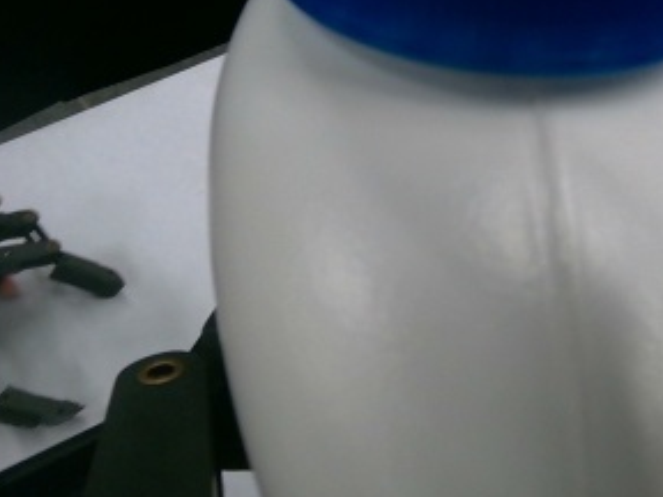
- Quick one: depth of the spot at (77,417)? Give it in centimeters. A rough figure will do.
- ~31 centimeters
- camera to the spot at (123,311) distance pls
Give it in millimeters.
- ~350 millimeters
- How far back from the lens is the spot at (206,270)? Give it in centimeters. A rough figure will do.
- ~36 centimeters
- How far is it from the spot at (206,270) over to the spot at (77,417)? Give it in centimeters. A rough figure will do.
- ~12 centimeters
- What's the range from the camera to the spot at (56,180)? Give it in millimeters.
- ~425 millimeters
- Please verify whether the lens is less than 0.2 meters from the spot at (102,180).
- no
